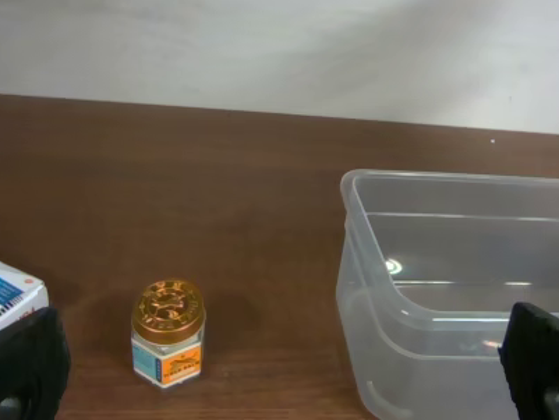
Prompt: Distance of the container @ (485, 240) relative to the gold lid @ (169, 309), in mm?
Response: roughly 240 millimetres

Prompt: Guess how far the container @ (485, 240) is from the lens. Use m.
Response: roughly 0.348 metres

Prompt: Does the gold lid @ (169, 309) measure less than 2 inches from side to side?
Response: yes

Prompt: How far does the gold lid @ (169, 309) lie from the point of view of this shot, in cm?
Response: roughly 24.5 centimetres

